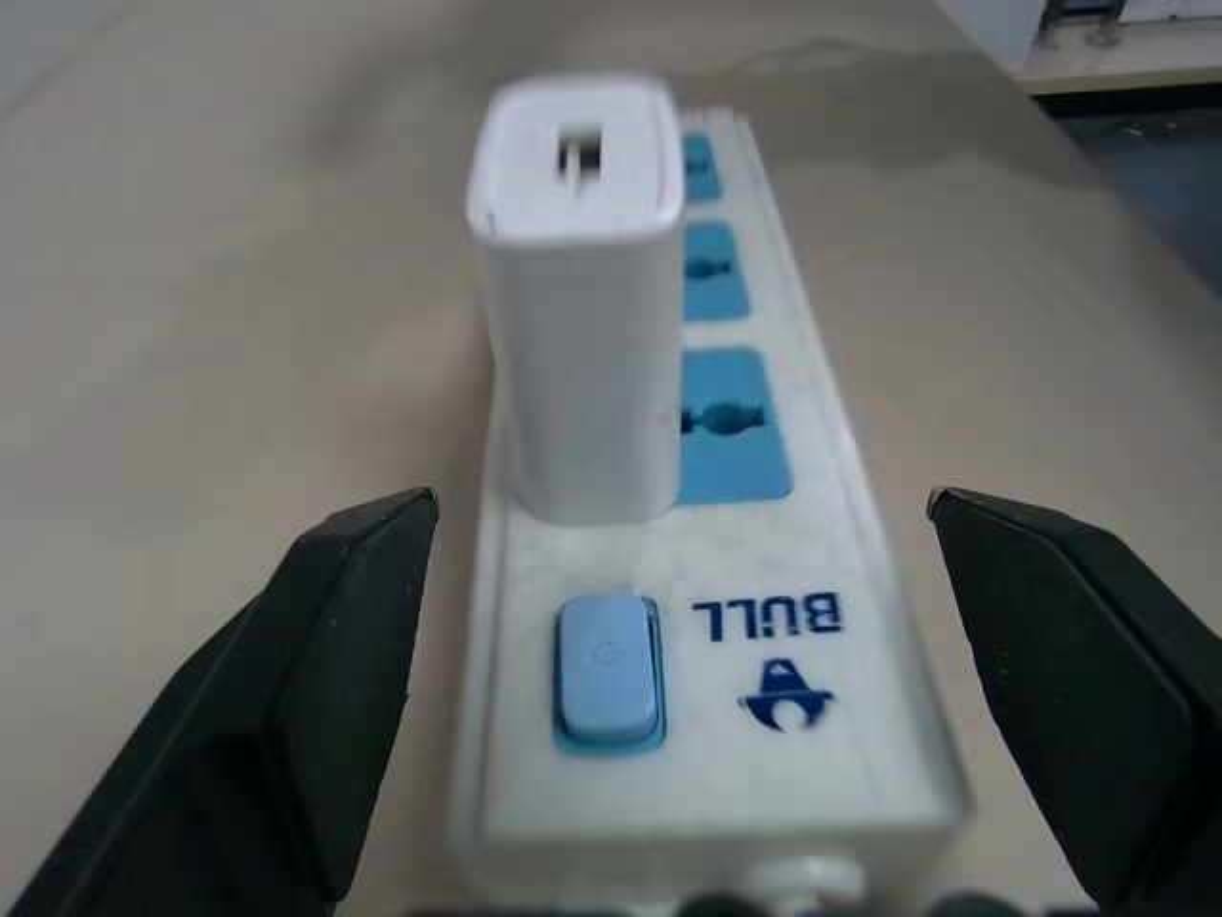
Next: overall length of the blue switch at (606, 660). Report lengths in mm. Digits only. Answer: 18
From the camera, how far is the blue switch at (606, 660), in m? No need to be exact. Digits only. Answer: 0.09
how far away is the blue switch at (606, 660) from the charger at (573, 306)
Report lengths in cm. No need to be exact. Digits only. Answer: 4
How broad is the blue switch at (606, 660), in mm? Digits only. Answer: 12
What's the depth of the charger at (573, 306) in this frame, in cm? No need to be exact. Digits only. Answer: 8
